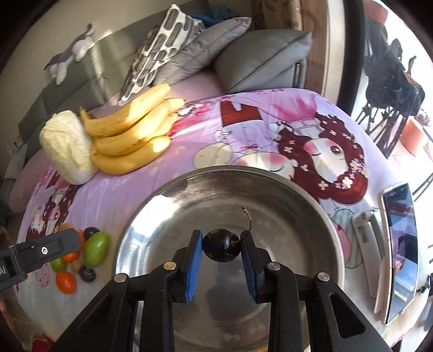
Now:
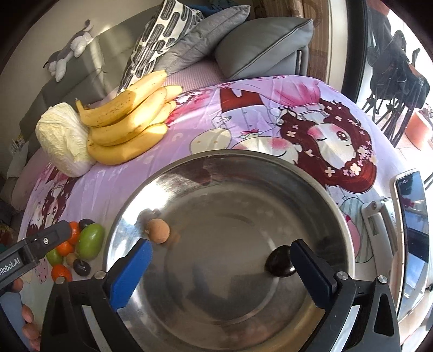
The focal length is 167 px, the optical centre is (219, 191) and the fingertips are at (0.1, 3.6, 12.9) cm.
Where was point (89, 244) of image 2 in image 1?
[95, 252]
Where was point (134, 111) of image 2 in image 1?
[139, 123]
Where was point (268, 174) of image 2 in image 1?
[266, 189]
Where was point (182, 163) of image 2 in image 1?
[187, 177]
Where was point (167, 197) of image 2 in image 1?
[173, 208]
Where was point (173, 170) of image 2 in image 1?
[178, 184]
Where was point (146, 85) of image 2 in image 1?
[151, 98]
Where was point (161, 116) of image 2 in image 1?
[164, 128]
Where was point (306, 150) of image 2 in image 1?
[302, 165]
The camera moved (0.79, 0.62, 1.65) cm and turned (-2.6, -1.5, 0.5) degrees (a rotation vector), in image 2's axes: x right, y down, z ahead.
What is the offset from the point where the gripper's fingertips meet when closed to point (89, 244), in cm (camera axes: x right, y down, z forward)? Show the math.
Same point in image 1: (95, 252)
Lens distortion: too large to triangulate
Depth by eye: about 16.1 cm
Right of the camera: about -17.2 cm
Down from the camera: about 7.1 cm
Offset = (right, down, depth) - fingertips = (-17.2, 7.1, 16.1) - (0.1, 3.6, 12.9) = (-17.3, 3.5, 3.2) cm
If I closed now, would that point be between the fingertips? no
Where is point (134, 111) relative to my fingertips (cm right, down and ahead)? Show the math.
Same point in image 1: (139, 123)
Lens distortion: too large to triangulate
Depth by eye: about 23.4 cm
Right of the camera: about -14.5 cm
Down from the camera: about -13.7 cm
Offset = (right, down, depth) - fingertips = (-14.5, -13.7, 23.4) - (0.1, 3.6, 12.9) = (-14.6, -17.3, 10.5) cm
If I closed now, would that point be between the fingertips? no
